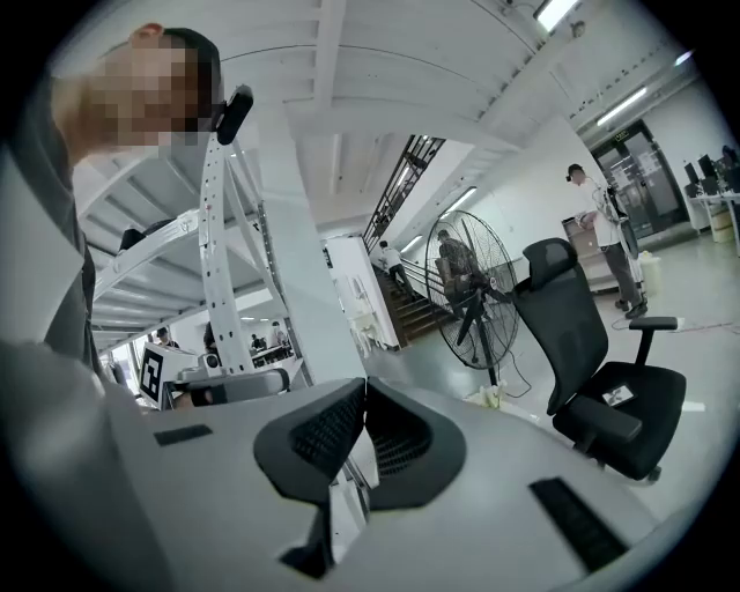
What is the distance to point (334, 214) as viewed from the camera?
6.48 m

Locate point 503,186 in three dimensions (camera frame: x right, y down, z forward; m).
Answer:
(2.579, -2.047, 2.644)

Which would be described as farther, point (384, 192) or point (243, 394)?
point (384, 192)

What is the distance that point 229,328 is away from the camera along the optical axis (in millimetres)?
252

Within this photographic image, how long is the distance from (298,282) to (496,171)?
13.398 feet

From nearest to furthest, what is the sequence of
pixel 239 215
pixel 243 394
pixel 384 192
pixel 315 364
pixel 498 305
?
1. pixel 243 394
2. pixel 239 215
3. pixel 315 364
4. pixel 498 305
5. pixel 384 192

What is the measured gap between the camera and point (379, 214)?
5.38 meters

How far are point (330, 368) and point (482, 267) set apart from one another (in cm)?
87.5

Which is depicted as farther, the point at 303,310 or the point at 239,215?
the point at 303,310

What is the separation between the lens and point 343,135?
409.2cm

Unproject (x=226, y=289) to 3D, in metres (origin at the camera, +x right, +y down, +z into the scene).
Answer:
(-0.263, -0.002, 0.261)

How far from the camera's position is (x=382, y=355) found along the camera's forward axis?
2.94 metres

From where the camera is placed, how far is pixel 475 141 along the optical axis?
1.67m

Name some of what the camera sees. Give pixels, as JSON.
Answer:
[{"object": "black office chair", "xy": [590, 370]}]

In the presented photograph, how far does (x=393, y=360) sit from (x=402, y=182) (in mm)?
4043

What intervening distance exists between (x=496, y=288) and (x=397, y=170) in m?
4.17

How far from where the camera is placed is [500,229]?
3.10m

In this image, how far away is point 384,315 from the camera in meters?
2.95
